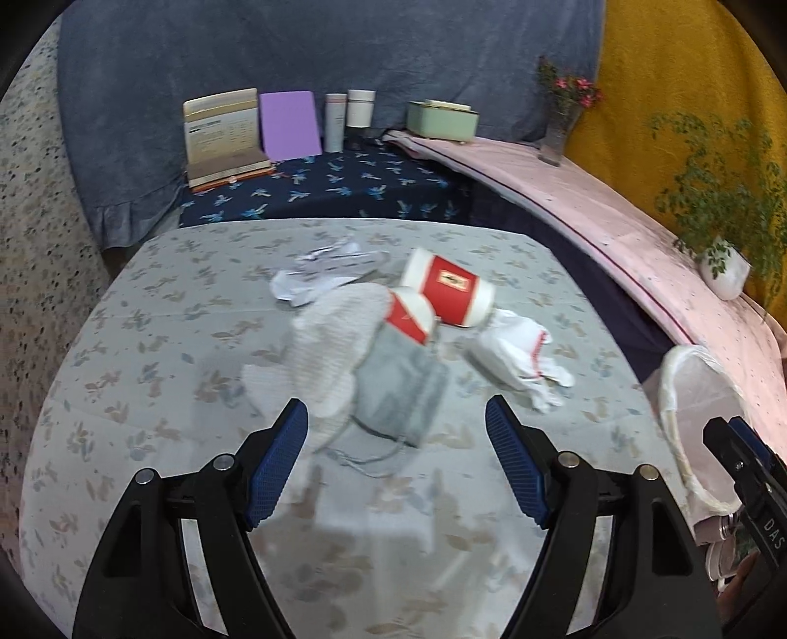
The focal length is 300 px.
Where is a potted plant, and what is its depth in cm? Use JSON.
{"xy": [572, 94], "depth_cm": 68.6}
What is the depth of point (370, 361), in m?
0.207
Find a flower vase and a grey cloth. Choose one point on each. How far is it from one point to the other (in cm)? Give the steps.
Flower vase: pixel (564, 118), depth ≈ 79.0 cm
Grey cloth: pixel (403, 380), depth ≈ 20.9 cm
Gap in the image plane ≈ 98.2 cm
Depth gap = 79.0 − 20.9 = 58.1 cm
Total distance = √(gap in the image plane² + depth gap²) = √(98.2² + 58.1²) = 114.1 cm
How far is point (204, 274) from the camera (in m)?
0.312
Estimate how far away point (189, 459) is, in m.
0.164
